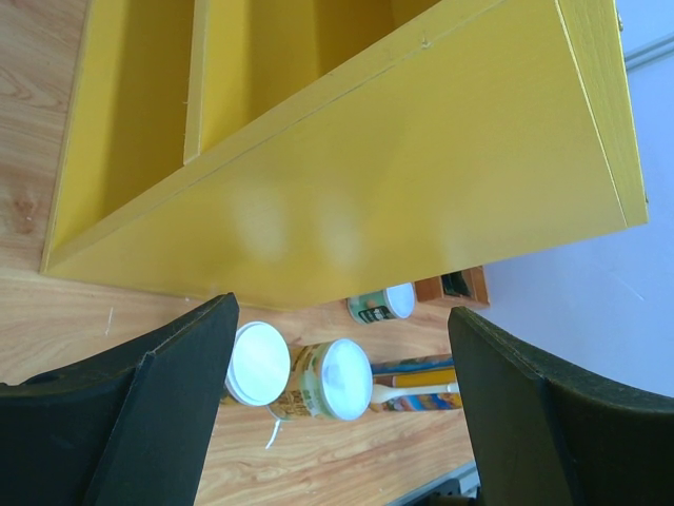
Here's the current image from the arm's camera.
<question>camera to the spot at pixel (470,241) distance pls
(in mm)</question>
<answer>277 mm</answer>
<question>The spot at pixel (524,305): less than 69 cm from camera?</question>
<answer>no</answer>
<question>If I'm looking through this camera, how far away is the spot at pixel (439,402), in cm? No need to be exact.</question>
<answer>49 cm</answer>
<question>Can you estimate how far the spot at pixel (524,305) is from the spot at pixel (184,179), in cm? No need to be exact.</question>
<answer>85 cm</answer>
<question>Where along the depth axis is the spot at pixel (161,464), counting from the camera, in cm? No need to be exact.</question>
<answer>9 cm</answer>
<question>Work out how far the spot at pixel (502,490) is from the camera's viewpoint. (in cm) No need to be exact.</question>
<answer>10 cm</answer>
